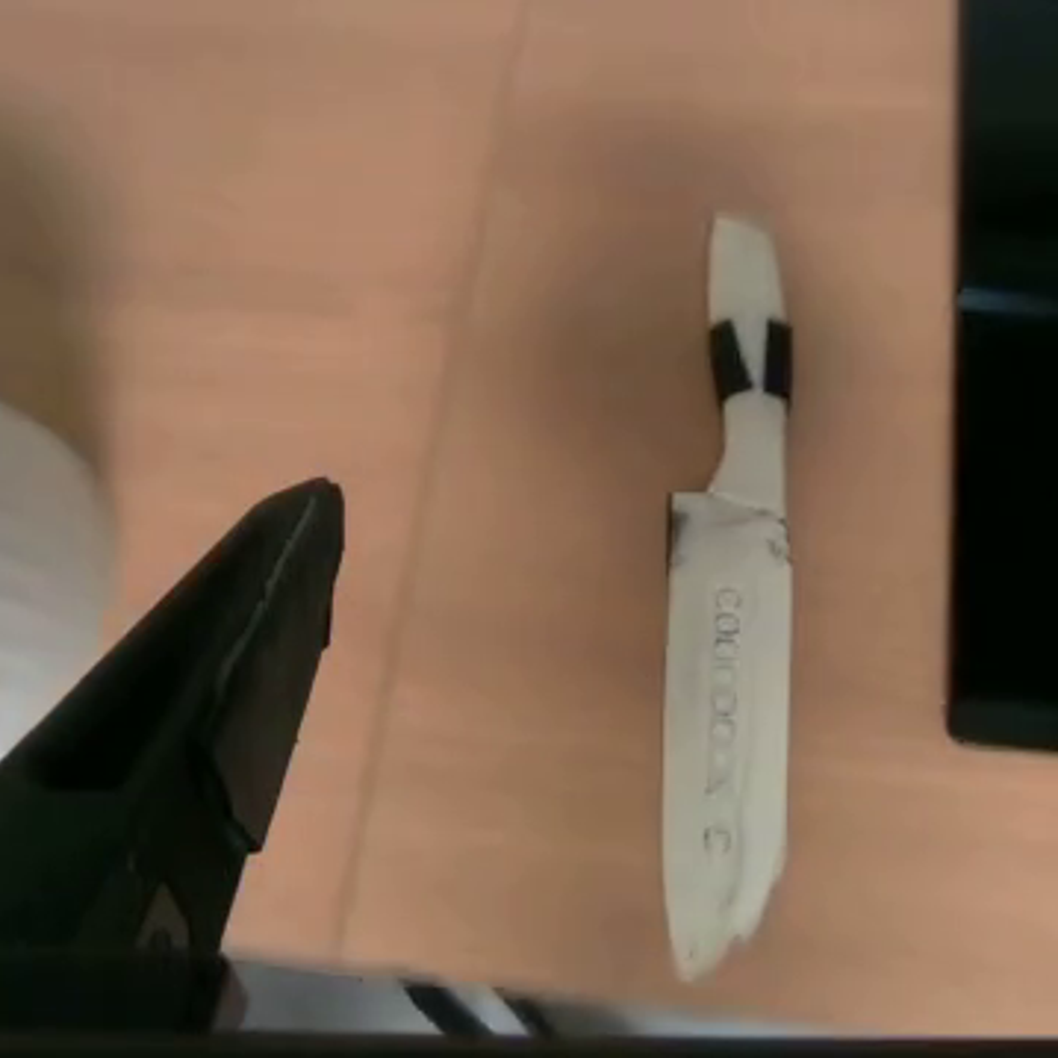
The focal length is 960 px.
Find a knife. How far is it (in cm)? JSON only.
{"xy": [735, 735], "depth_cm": 32.6}
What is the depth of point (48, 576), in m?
0.327
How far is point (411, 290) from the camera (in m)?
0.402
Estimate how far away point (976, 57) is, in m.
0.426
